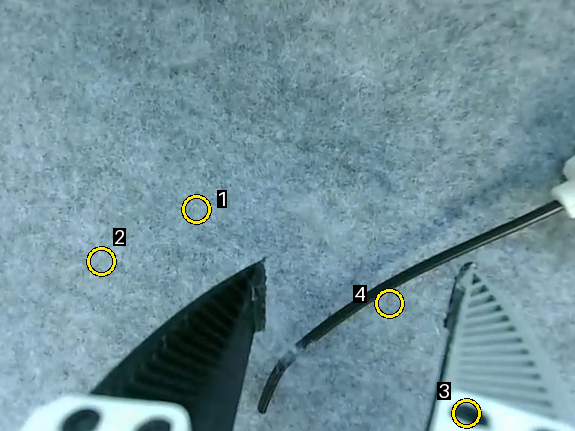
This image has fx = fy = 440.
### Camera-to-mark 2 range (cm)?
18.9 cm

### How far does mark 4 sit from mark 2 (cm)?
12.2 cm

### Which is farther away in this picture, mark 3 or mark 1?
mark 1

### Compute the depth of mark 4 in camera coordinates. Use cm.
16.3 cm

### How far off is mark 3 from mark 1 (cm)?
12.5 cm

